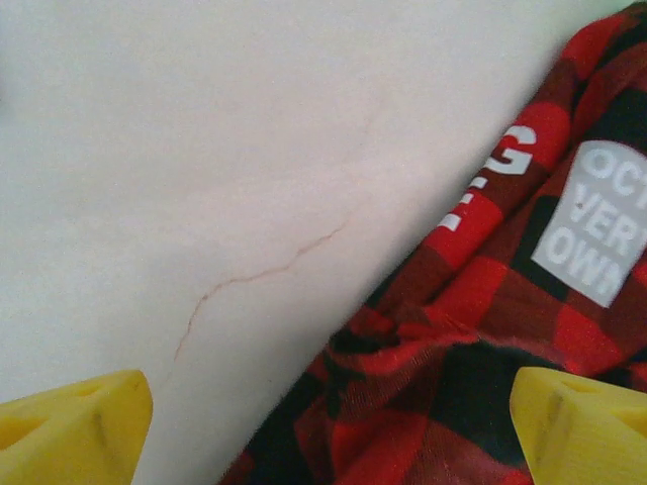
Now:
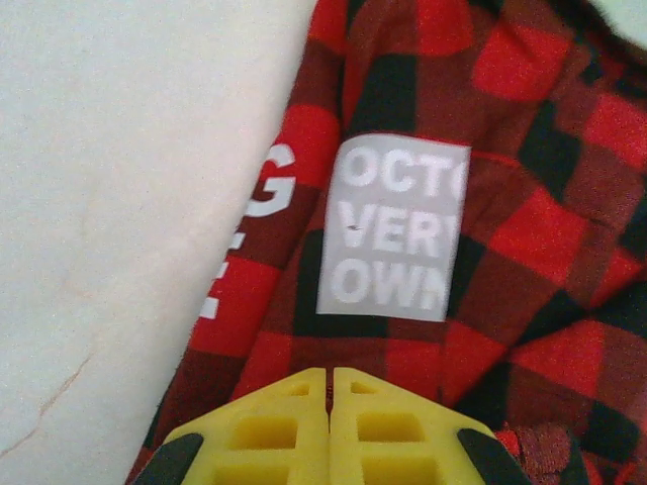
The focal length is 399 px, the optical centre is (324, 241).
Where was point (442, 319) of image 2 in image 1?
[607, 306]
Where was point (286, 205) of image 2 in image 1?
[521, 172]
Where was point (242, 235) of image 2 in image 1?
[484, 180]
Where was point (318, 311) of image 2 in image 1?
[532, 257]
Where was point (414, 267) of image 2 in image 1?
[604, 256]
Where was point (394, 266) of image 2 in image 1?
[591, 249]
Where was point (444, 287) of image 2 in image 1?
[618, 282]
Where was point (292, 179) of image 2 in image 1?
[529, 155]
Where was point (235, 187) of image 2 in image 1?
[473, 144]
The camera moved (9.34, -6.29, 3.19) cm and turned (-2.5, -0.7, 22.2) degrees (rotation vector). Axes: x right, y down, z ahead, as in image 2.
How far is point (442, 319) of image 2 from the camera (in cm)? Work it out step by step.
Match in image 1: (607, 306)
Lens distortion: small
With the camera's turn undone = (607, 306) rotated by (2.5, 0.7, -22.2) degrees = (615, 176)
Shift in x = 615 - 442 = 173 px
Pixels from centre = 615 - 324 = 291 px
Depth = (focal length * move right - pixels from centre * move ahead) / shift = (399 * 9.34 - 291 * 3.19) / 173 = (3726.66 - 928.29) / 173 = 2798.37 / 173 = 16.2 cm
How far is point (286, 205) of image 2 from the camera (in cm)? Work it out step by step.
Match in image 1: (521, 172)
Lens distortion: small
With the camera's turn undone = (521, 172) rotated by (2.5, 0.7, -22.2) degrees = (485, 82)
Shift in x = 485 - 286 = 199 px
Pixels from centre = 485 - 324 = 161 px
Depth = (focal length * move right - pixels from centre * move ahead) / shift = (399 * 9.34 - 161 * 3.19) / 199 = (3726.66 - 513.59) / 199 = 3213.07 / 199 = 16.1 cm
